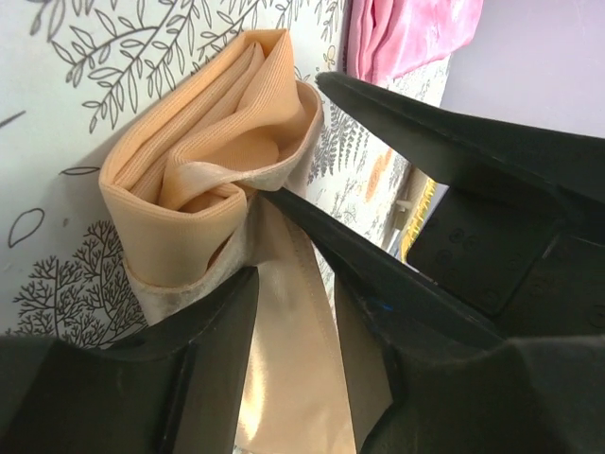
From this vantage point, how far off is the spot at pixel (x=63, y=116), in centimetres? 7.1 centimetres
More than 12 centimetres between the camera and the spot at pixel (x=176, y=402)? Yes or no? no
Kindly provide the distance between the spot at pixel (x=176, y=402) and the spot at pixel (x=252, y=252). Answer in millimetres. 80 millimetres
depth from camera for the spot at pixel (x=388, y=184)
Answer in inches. 16.6 inches
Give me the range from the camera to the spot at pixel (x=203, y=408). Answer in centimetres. 7.8 centimetres
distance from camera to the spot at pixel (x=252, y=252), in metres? 0.138 metres
